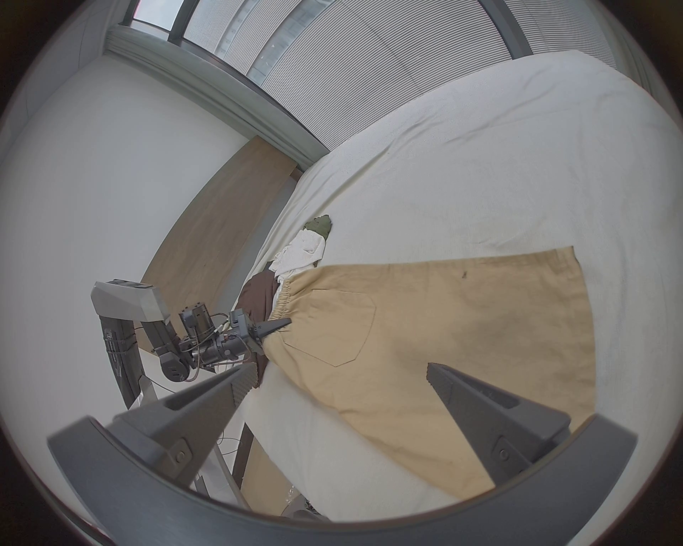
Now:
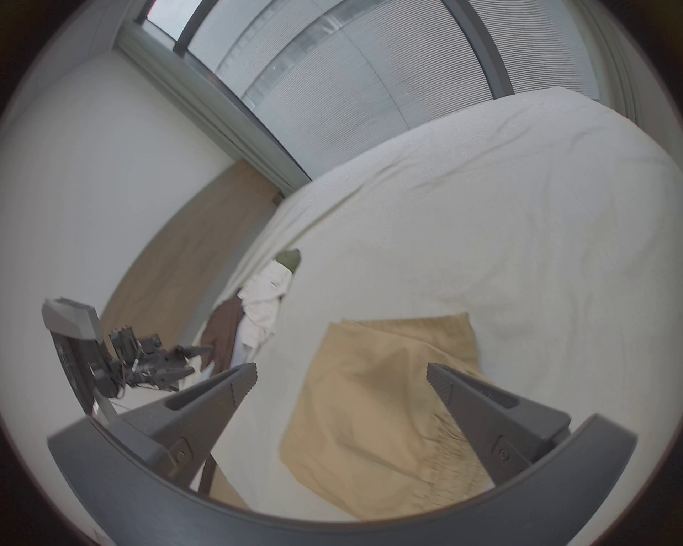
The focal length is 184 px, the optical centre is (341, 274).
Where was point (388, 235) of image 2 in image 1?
[428, 190]
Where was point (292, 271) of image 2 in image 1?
[325, 237]
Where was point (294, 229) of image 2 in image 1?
[320, 198]
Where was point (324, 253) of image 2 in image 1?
[358, 215]
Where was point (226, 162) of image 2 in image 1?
[241, 141]
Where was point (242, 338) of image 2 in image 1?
[277, 309]
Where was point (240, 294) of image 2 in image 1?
[272, 267]
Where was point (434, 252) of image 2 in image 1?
[481, 201]
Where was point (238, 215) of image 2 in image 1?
[259, 192]
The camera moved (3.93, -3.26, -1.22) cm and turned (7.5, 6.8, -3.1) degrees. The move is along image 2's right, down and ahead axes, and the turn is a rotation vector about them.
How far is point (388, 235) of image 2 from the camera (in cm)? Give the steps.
Same point in image 1: (428, 190)
Lens distortion: too large to triangulate
Depth: about 37.6 cm
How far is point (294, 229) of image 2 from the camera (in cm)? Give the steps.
Same point in image 1: (320, 198)
Lens distortion: small
Without the rotation = (320, 198) rotated by (-7.5, -6.8, 3.1) degrees = (302, 222)
Shift in x = 302 - 294 = 8 px, too small to triangulate
Depth: about 75.6 cm
